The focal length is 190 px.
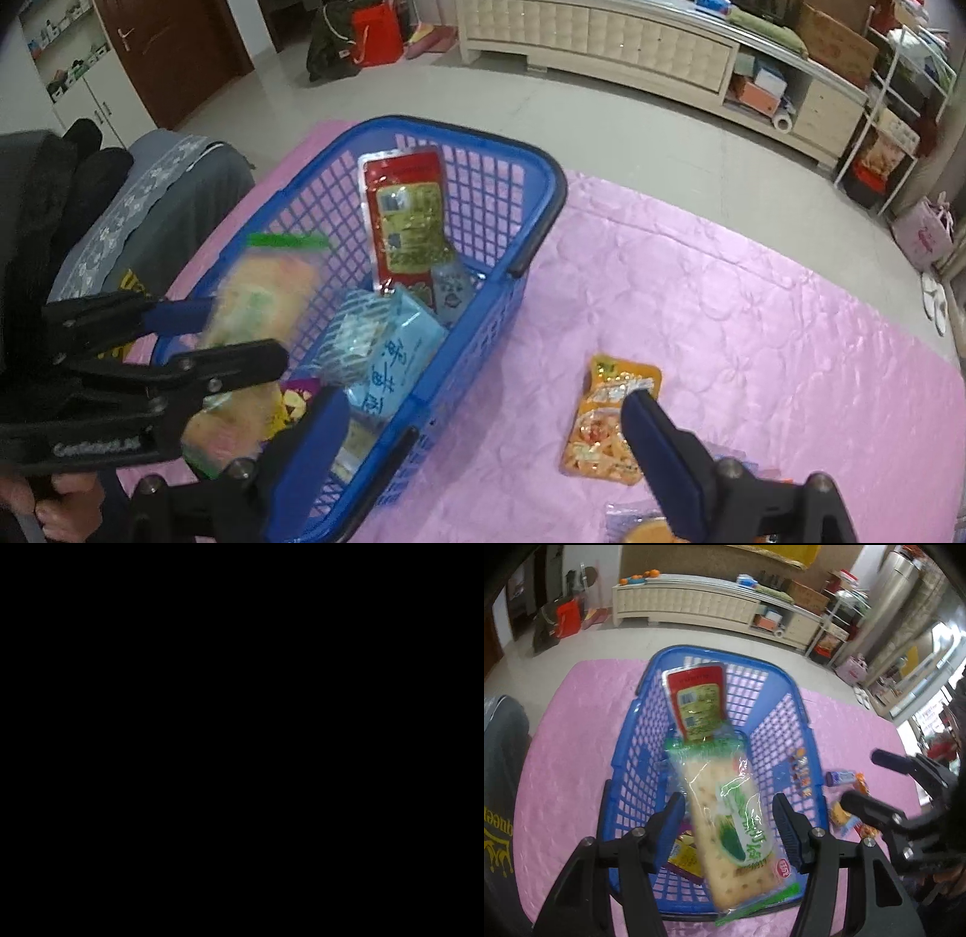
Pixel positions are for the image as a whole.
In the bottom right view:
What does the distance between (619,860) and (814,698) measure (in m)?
0.497

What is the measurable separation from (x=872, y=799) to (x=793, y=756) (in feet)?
0.346

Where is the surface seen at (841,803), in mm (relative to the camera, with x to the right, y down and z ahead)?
(78, 38, 106)

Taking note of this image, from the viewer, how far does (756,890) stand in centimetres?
8.3

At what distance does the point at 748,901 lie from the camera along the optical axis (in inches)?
3.06

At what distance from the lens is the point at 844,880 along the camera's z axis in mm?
225

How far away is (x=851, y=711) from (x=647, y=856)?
1.978ft

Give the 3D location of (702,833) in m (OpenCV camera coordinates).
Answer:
(-0.014, 0.048, 0.095)

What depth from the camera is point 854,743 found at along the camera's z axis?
15.84 inches

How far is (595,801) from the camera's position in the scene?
199 millimetres

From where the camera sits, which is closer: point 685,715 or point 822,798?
point 822,798

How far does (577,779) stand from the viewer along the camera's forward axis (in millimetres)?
202

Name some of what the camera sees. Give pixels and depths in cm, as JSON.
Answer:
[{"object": "red packet", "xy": [698, 702], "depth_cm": 23.5}, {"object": "blue plastic basket", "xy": [628, 753], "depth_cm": 13.5}, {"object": "green cracker packet", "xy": [734, 816], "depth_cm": 10.0}]

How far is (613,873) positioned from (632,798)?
0.255 feet

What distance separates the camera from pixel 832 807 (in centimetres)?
28.9

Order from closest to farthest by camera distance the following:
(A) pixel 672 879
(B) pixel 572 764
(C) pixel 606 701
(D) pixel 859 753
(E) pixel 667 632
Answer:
(A) pixel 672 879
(B) pixel 572 764
(C) pixel 606 701
(D) pixel 859 753
(E) pixel 667 632

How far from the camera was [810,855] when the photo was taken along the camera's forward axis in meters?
0.061

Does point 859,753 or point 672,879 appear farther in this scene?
point 859,753
